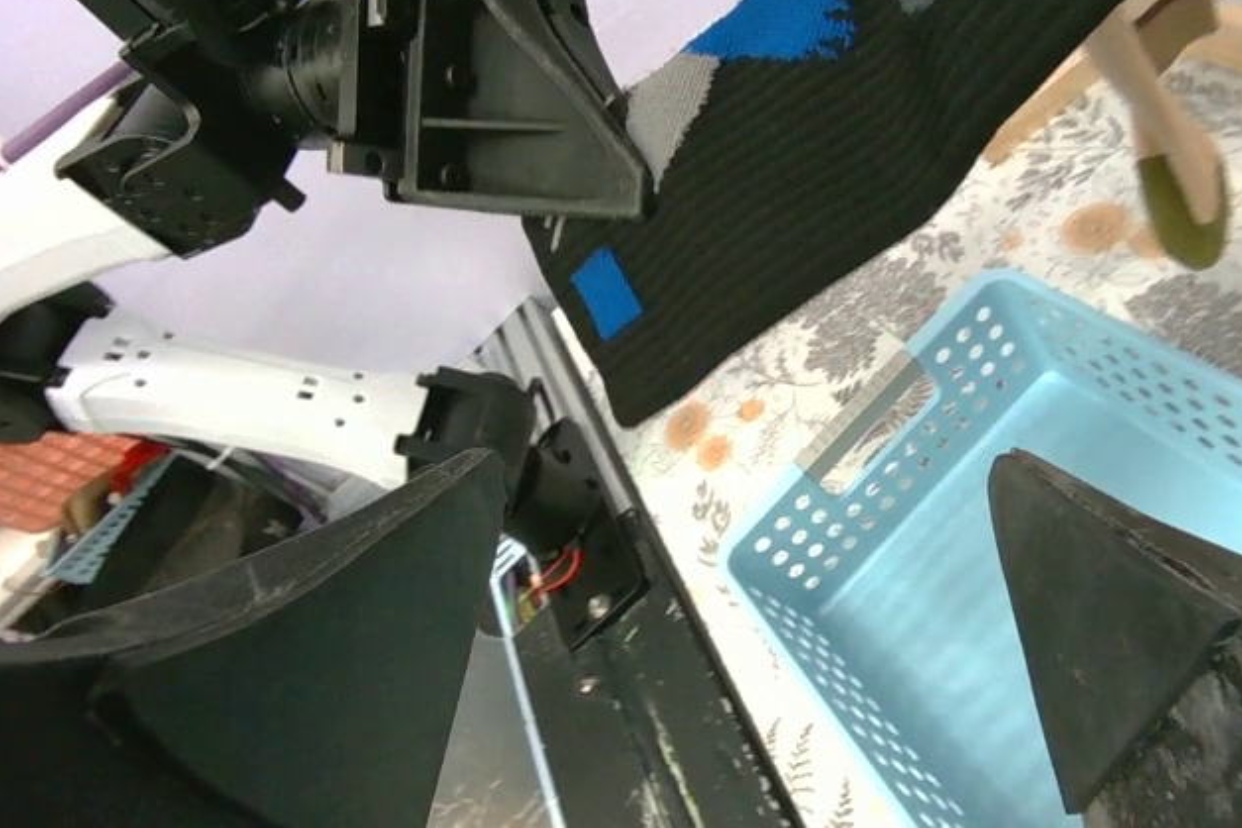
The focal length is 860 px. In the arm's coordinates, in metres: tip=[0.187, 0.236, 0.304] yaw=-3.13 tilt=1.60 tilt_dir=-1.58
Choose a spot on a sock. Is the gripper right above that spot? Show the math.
Sock: at (815, 119)
Spot straight below the gripper: (1153, 827)
Error right in the picture ≈ 0.018 m (measured in the arm's xy plane; from this camera angle, the point appears left of the landing spot)
Error up in the picture ≈ 0.095 m
Picture right, in the arm's axes = (cos(yaw), sin(yaw)) = (cos(-3.13), sin(-3.13)) = (-1.000, -0.012)
Picture up, in the arm's axes = (-sin(yaw), cos(yaw)) = (0.012, -1.000)
Move = error right · picture right + error up · picture up = 0.018 · (-1.000, -0.012) + 0.095 · (0.012, -1.000) = (-0.017, -0.095) m
Goal = tip + move = (0.187, 0.236) + (-0.017, -0.095) = (0.170, 0.141) m
Length of the move = √((-0.017)² + (-0.095)²) = 0.097 m
Lined up (within 0.02 m)? 0.097 ≥ 0.02, so no
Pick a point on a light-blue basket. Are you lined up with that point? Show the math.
Light-blue basket: at (862, 569)
Spot straight below the gripper: (1153, 827)
Error right in the picture ≈ -0.111 m
Error up in the picture ≈ 0.141 m
Picture right, in the arm's axes = (cos(yaw), sin(yaw)) = (cos(-3.13), sin(-3.13)) = (-1.000, -0.012)
Picture up, in the arm's axes = (-sin(yaw), cos(yaw)) = (0.012, -1.000)
Move = error right · picture right + error up · picture up = -0.111 · (-1.000, -0.012) + 0.141 · (0.012, -1.000) = (0.113, -0.140) m
Goal = tip + move = (0.187, 0.236) + (0.113, -0.140) = (0.300, 0.096) m
Length of the move = √(0.113² + (-0.140)²) = 0.180 m
Lined up (within 0.02 m)? 0.180 ≥ 0.02, so no
